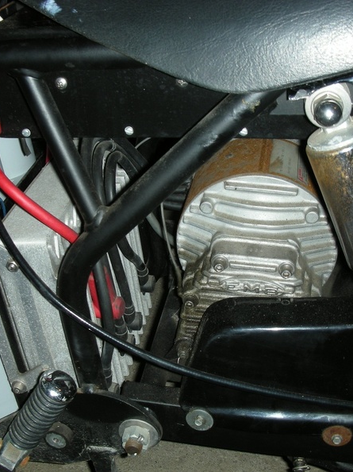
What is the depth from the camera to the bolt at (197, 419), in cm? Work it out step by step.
Edges: (185, 419), (213, 419)
True span across the view ≈ 3.1 cm
Span in the image = 213 − 185 = 28 px
Focal length ≈ 630 px
Distance from the camera = focal length × true span ÷ span in the image = 630 × 3.1 ÷ 28 = 69.8 cm
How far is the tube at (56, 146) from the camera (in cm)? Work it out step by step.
Edges: (27, 71), (95, 221)
True span across the view ≈ 15.2 cm
Span in the image = √((95 − 27)² + (221 − 71)²) = 165 px
Distance from the camera = focal length × true span ÷ span in the image = 630 × 15.2 ÷ 165 = 58.0 cm
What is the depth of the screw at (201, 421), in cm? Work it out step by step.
Edges: (185, 419), (213, 419)
True span across the view ≈ 3.1 cm
Span in the image = 213 − 185 = 28 px
Distance from the camera = focal length × true span ÷ span in the image = 630 × 3.1 ÷ 28 = 69.8 cm
